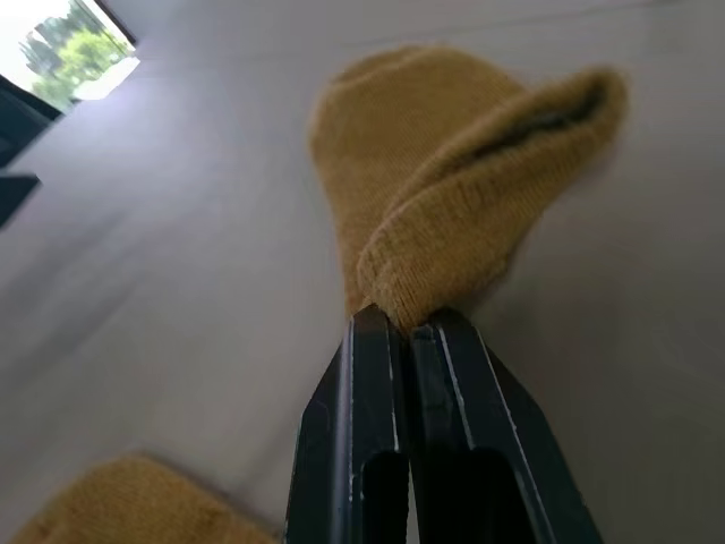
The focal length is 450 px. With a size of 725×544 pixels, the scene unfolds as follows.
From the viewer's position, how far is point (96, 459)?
5.54 inches

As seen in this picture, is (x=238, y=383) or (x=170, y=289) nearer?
(x=238, y=383)

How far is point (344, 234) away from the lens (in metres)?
0.107

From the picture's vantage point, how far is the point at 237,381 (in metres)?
0.129

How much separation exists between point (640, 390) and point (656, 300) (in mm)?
19

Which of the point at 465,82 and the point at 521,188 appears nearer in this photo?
the point at 521,188

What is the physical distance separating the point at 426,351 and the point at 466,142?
2.01 inches

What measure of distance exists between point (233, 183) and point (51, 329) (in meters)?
0.110

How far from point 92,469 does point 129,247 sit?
0.113 metres

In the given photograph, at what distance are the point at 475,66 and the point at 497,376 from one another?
0.112 m

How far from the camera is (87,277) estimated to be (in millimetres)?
219

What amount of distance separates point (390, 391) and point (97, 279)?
7.68 inches

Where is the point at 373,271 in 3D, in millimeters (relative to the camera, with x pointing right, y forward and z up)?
(3, 85, 0)

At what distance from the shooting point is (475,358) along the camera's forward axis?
0.067 meters

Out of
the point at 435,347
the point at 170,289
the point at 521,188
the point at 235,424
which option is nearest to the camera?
the point at 435,347

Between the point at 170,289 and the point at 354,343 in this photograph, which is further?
the point at 170,289

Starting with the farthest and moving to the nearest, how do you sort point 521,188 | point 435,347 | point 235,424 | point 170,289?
1. point 170,289
2. point 235,424
3. point 521,188
4. point 435,347

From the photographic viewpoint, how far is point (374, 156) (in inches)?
5.10

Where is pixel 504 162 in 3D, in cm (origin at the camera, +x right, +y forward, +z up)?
(3.0, 9.0, 2.2)

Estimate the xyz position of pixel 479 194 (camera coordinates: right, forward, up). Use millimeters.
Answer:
(24, 88, 15)

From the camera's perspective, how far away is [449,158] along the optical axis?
0.320 feet

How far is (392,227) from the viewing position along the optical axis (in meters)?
0.087

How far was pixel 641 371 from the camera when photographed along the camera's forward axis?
0.267ft
